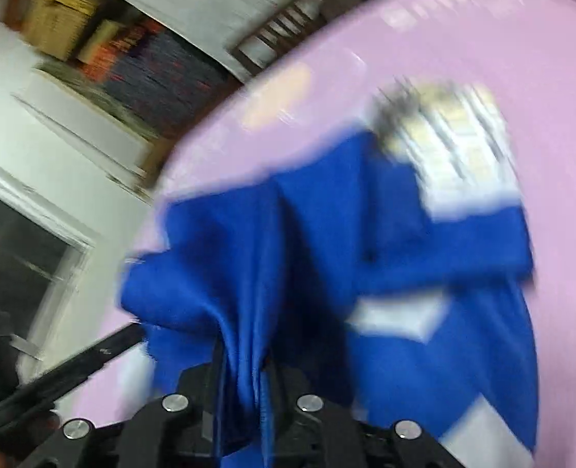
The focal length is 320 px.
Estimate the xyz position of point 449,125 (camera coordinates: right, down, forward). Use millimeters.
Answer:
(128, -86, 217)

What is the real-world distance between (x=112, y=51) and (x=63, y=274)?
1104 mm

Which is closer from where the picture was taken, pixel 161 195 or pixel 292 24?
pixel 161 195

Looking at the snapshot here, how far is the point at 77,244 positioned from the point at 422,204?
1475 mm

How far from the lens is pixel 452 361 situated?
13.3cm

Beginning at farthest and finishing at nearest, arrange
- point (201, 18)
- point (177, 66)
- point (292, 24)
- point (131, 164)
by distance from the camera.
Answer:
point (131, 164), point (177, 66), point (201, 18), point (292, 24)

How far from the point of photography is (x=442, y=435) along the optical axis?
11.3cm

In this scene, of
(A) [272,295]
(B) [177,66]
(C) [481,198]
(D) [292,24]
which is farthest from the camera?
(B) [177,66]

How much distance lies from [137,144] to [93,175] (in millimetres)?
291

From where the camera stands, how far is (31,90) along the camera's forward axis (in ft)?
3.40

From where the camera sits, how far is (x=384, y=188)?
197 millimetres

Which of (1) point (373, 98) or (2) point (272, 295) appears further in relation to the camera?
(1) point (373, 98)

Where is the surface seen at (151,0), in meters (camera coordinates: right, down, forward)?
(-0.438, -0.860, 0.835)

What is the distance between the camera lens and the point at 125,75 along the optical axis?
127.9 cm

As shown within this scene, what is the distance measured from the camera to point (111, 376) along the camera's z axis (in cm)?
38.2

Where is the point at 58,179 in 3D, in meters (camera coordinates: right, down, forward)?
(-1.000, -0.273, 1.131)

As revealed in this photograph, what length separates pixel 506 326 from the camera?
0.394 ft

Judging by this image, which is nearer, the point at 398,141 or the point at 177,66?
the point at 398,141

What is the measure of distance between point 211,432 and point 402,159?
0.20m

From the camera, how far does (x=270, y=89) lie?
56.0cm

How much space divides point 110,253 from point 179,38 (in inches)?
39.71

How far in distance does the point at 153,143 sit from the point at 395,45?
1.47 meters

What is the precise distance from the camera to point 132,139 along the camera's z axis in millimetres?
1436
